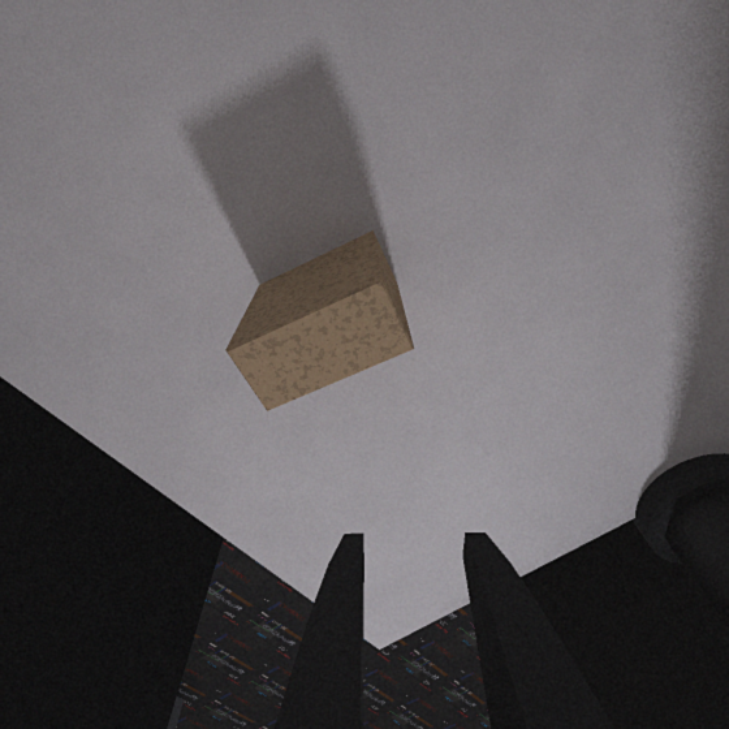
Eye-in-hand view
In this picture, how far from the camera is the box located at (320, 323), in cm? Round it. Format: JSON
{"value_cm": 19}
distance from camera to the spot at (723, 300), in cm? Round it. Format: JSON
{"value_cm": 27}
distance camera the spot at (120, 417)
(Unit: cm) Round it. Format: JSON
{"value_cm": 30}
